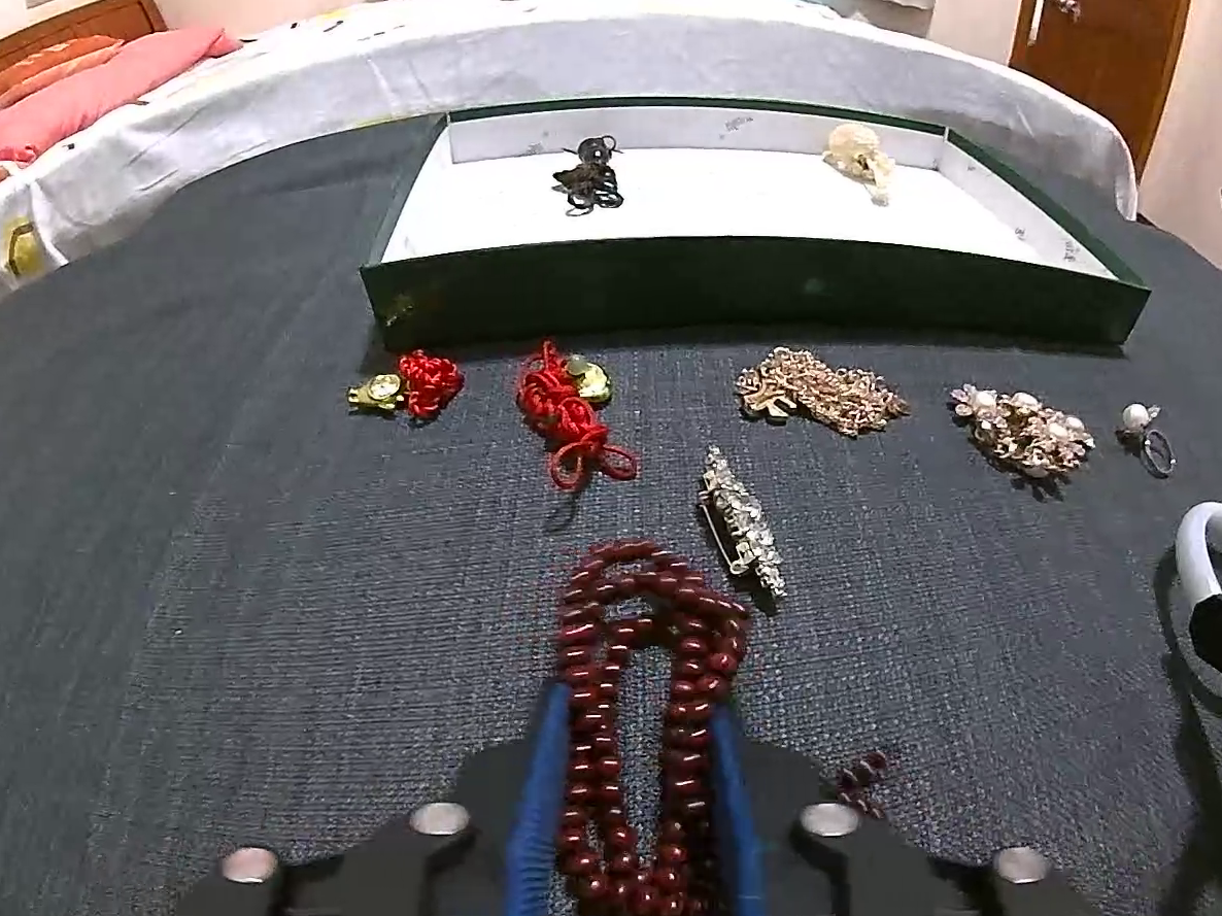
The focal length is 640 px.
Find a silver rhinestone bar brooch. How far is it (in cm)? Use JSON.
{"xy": [741, 530], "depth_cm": 14.9}
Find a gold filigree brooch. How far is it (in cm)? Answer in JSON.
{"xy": [818, 389], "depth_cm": 18.9}
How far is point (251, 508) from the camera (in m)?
0.16
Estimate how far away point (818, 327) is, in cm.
21.7
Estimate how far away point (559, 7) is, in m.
0.53
